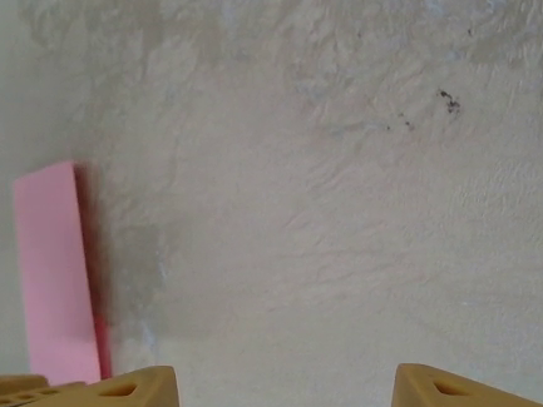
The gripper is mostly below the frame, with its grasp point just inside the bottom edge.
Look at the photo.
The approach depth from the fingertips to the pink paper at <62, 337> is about 21.1 centimeters.
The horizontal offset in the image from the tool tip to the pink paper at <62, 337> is 16.6 centimeters to the left.
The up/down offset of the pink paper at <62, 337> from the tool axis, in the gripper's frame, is 17.5 centimeters down.
